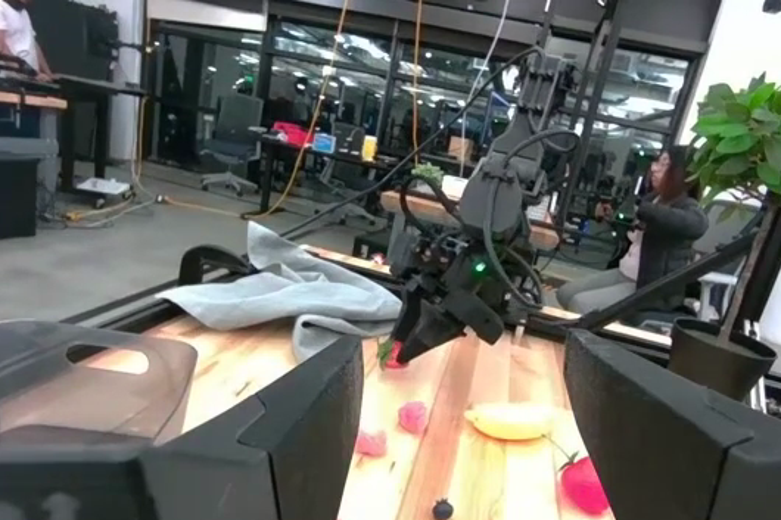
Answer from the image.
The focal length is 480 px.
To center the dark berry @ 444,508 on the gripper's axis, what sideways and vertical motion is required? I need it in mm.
right 9 millimetres; down 229 millimetres

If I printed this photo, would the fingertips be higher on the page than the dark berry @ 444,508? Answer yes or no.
yes

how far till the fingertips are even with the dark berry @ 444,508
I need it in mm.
about 172 millimetres

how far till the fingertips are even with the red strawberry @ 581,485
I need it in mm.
about 214 millimetres

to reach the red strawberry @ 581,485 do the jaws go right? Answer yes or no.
yes

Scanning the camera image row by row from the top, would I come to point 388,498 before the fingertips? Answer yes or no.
no

